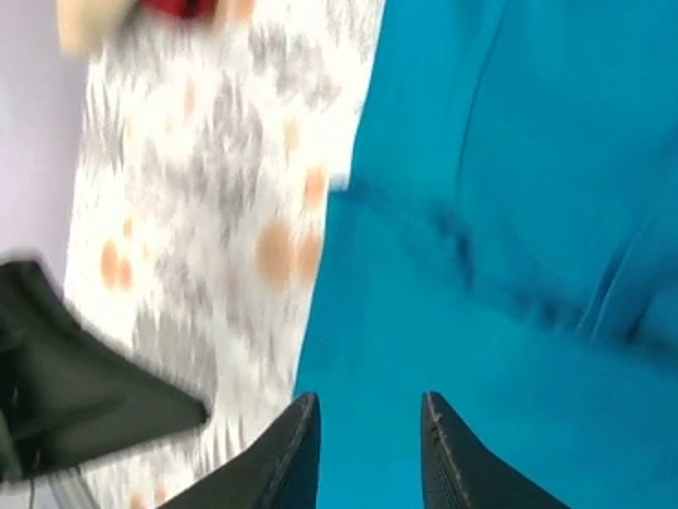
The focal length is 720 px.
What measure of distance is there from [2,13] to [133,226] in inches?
9.89

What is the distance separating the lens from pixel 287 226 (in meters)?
0.413

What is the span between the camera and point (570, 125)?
24.4 centimetres

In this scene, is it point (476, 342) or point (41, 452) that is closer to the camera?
point (476, 342)

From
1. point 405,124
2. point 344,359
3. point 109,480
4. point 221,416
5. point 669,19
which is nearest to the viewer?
point 669,19

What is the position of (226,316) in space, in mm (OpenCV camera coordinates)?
(-72, 41, 469)

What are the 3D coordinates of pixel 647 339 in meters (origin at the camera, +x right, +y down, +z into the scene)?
(0.098, 0.027, 0.224)

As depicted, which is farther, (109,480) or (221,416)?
(109,480)

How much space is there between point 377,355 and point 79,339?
0.136m

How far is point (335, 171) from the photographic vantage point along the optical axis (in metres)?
0.377

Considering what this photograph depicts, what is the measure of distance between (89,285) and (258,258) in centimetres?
32.1

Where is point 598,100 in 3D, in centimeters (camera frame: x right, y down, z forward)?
(8.5, -5.0, 23.7)

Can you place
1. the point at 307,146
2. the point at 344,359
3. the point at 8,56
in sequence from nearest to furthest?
the point at 344,359 → the point at 307,146 → the point at 8,56

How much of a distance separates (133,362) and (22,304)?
54mm

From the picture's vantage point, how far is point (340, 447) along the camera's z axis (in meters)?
0.350

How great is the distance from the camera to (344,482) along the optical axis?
1.127 feet

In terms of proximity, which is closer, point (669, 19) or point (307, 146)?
point (669, 19)

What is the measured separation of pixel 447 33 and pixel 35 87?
547mm

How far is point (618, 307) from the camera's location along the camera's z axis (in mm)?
228

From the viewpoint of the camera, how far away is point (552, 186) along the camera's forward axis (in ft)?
0.814

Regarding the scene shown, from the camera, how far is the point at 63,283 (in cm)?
80.1

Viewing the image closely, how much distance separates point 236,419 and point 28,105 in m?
0.430

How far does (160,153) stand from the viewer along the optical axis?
56.0 centimetres
